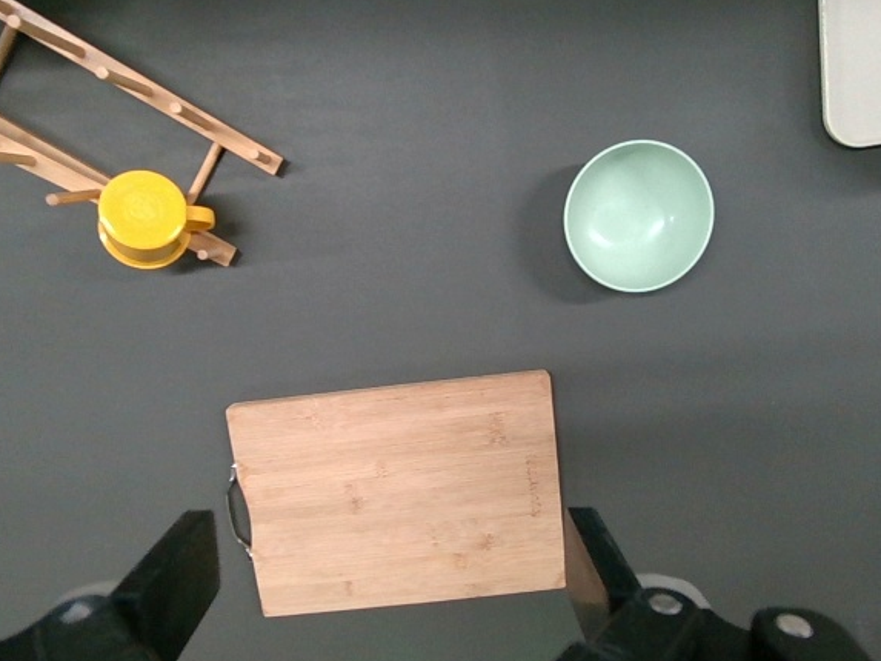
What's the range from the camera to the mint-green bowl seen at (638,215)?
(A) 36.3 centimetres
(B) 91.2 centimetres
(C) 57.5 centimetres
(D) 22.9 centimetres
C
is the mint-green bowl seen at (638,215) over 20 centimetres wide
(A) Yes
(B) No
B
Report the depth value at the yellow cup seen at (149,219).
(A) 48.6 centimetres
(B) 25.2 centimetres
A
